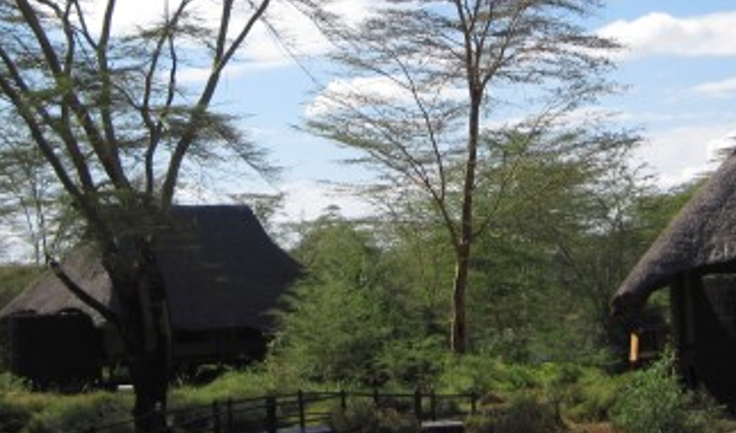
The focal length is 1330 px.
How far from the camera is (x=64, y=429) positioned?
19589 millimetres

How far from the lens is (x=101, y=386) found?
28625 millimetres

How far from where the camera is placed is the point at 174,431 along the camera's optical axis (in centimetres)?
1731

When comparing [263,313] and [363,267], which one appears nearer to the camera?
[363,267]

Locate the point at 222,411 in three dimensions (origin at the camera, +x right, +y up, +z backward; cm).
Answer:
(-215, -287, -1986)

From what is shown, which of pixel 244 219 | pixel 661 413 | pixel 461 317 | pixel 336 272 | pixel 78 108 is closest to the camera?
pixel 661 413

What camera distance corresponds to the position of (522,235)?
97.7ft

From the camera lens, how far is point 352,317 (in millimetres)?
21012

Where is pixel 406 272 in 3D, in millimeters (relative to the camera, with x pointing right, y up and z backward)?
(995, -1423, -34192)

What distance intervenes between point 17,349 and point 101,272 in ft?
10.9

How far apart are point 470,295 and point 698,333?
14.8 meters

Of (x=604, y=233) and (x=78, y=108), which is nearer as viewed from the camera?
(x=78, y=108)

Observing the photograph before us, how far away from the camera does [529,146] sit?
29027 millimetres

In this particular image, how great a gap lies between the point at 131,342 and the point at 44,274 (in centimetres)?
1321

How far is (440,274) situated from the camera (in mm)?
35029

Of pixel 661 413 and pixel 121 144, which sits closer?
pixel 661 413

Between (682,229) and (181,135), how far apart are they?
24.4 ft

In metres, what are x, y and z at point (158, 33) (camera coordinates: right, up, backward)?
(-3.24, 2.84, -20.51)

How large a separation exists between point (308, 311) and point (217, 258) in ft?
32.1

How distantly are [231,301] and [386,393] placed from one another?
34.1 feet

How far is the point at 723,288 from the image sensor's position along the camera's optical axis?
17585mm

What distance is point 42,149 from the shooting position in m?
18.7

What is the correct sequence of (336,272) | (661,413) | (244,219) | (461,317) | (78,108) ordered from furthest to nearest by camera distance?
(244,219) → (461,317) → (336,272) → (78,108) → (661,413)
